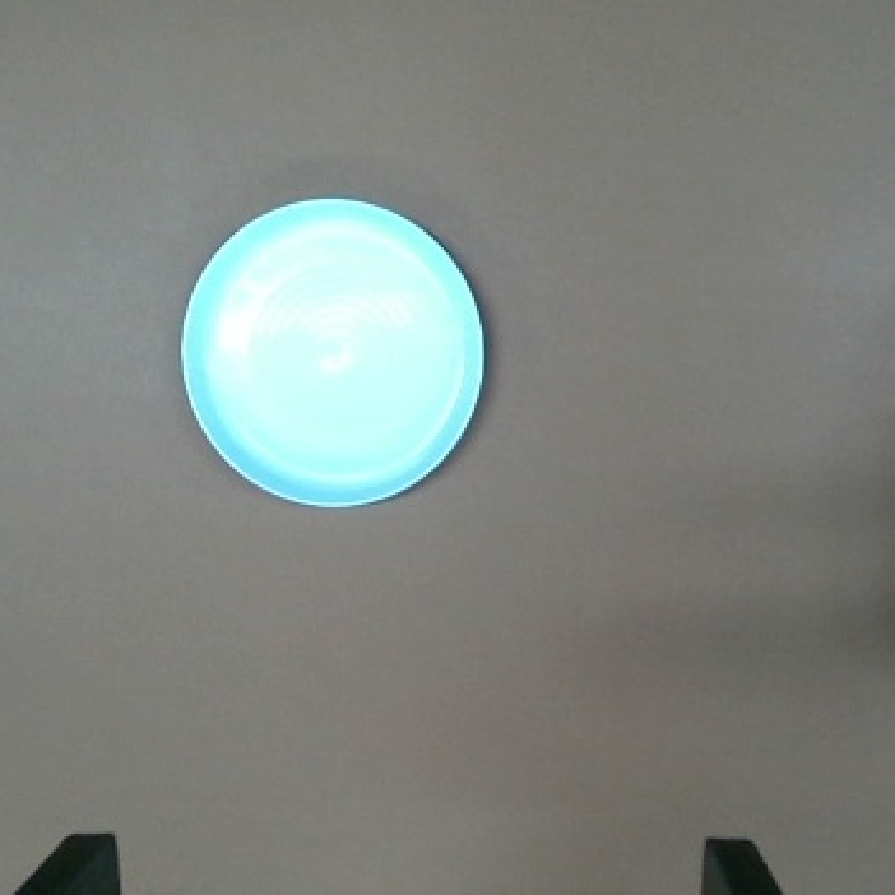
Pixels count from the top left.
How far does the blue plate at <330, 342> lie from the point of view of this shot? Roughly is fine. Estimated at 0.61m.
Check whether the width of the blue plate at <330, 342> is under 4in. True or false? false
